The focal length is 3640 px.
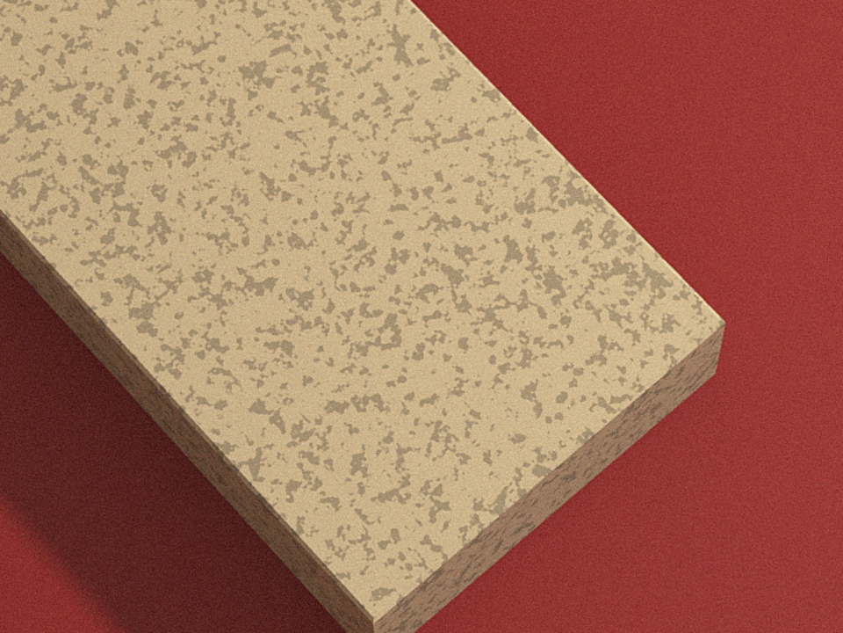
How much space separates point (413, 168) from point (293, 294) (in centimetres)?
3.8

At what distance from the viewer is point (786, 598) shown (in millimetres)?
775

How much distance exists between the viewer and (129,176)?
77.4 cm

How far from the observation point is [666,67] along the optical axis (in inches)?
32.23

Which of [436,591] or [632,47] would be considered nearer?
[436,591]

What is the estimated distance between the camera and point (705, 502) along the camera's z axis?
2.568 ft

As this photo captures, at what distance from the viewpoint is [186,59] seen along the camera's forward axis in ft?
2.571

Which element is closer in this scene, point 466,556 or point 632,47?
point 466,556

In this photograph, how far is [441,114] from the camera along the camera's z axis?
779 mm

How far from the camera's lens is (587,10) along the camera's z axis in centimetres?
82.4

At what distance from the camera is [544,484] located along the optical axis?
756mm

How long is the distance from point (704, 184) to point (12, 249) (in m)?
0.153

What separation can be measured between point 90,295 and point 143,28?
6.2cm

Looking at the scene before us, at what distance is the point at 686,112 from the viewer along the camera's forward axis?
81.5 centimetres

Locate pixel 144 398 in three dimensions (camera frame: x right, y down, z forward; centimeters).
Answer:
(-5.9, 1.8, 78.1)

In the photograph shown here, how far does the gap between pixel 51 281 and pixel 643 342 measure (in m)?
0.127

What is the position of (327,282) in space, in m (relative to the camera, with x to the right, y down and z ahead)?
(-0.020, -0.007, 0.765)

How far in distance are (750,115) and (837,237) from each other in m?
0.035

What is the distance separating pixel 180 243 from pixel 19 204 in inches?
1.40

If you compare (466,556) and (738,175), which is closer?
(466,556)

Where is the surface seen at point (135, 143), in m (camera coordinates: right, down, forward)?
(-0.061, -0.037, 0.777)
